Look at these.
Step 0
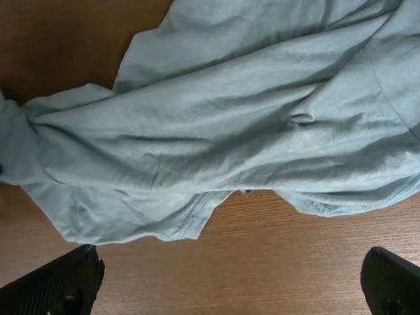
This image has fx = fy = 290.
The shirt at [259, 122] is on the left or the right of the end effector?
right

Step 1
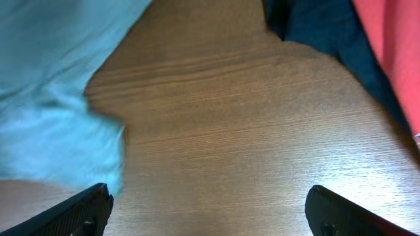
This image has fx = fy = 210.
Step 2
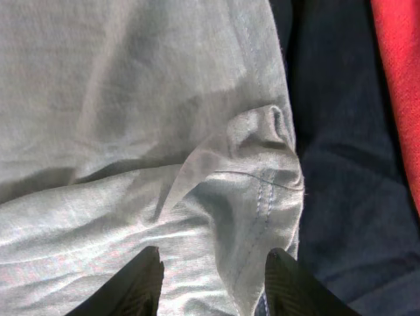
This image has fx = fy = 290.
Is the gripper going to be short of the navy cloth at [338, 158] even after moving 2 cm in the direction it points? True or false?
true

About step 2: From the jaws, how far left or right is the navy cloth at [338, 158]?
right: 5.3 cm

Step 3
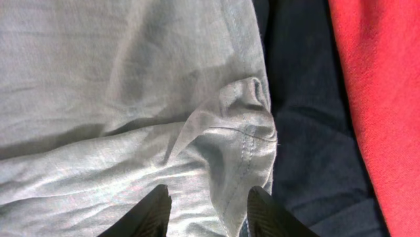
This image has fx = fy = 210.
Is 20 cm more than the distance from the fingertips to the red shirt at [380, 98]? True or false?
true

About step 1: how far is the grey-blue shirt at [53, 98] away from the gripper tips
30.4 cm

